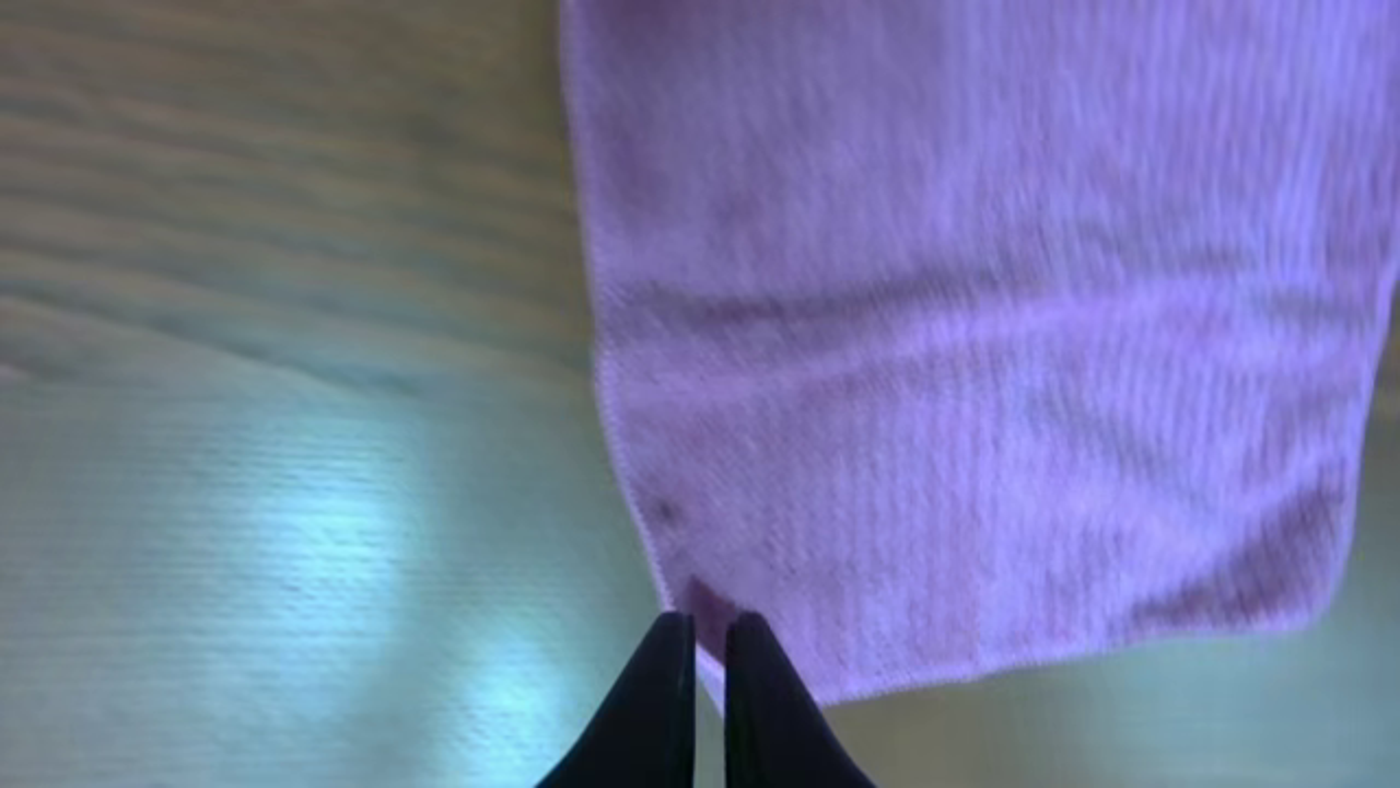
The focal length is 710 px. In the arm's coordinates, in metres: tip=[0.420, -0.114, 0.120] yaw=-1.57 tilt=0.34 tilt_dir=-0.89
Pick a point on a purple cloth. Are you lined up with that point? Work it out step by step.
Purple cloth: pixel (989, 228)
Where the gripper would land: (590, 407)
Error right in the image ≈ 0.131 m
Error up in the image ≈ 0.053 m
Image right, in the arm's axes = (cos(yaw), sin(yaw)) = (cos(-1.57), sin(-1.57)) = (0.001, -1.000)
Image up, in the arm's axes = (-sin(yaw), cos(yaw)) = (1.000, 0.001)
Move = error right × image right + error up × image up = 0.131 × (0.001, -1.000) + 0.053 × (1.000, 0.001) = (0.053, -0.131) m
Goal = tip + move = (0.420, -0.114) + (0.053, -0.131) = (0.473, -0.245) m
Length of the move = √(0.053² + (-0.131)²) = 0.141 m
Lined up (within 0.02 m)? 0.141 ≥ 0.02, so no
